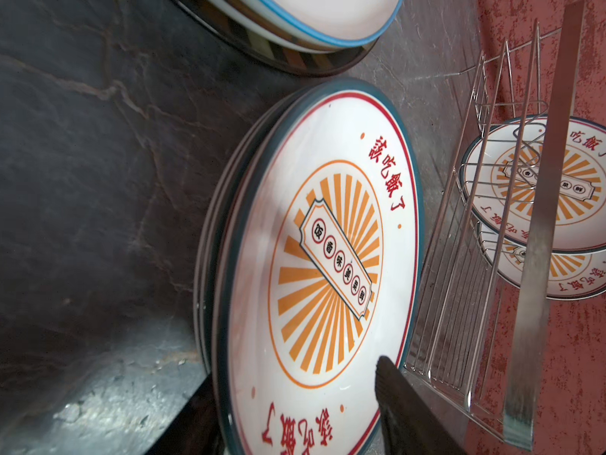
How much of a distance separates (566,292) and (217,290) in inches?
19.72

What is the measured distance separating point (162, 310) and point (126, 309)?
0.53 inches

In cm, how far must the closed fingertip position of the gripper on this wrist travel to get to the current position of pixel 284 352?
2.9

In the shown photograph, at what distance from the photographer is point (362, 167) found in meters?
0.164

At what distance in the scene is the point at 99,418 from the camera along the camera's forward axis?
98 millimetres

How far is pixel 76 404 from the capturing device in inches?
3.66

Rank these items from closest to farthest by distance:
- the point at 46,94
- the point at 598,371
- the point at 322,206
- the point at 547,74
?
the point at 46,94
the point at 322,206
the point at 547,74
the point at 598,371

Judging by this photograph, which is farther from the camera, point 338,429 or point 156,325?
point 338,429

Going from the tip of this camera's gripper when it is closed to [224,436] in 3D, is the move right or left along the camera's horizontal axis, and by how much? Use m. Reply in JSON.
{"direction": "left", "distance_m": 0.025}

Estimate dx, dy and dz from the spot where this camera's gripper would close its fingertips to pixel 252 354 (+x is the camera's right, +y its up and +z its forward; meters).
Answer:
(-0.019, 0.004, 0.006)

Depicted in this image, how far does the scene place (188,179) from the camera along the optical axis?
0.372 feet

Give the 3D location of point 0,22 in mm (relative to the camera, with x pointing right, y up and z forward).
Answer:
(-87, 55, 73)

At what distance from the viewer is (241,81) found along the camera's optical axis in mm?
127

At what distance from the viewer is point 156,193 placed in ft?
0.345

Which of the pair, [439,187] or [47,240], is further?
[439,187]

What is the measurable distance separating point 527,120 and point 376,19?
287 millimetres

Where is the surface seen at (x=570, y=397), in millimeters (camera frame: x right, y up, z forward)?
(606, -358, 575)

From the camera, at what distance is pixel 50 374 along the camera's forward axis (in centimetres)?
8.8

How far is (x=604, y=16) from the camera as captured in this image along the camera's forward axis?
34.5 centimetres

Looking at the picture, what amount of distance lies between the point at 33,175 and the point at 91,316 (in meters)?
0.048

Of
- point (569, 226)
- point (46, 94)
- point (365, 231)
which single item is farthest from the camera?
point (569, 226)

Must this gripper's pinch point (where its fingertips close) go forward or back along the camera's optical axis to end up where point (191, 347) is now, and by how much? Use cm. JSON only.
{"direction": "forward", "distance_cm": 2.7}

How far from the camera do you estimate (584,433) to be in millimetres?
540

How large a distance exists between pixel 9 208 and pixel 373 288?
0.610 feet

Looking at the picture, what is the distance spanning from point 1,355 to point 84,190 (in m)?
0.053

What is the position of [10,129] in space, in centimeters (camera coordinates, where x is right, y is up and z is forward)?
(-8.8, 2.7, 7.7)
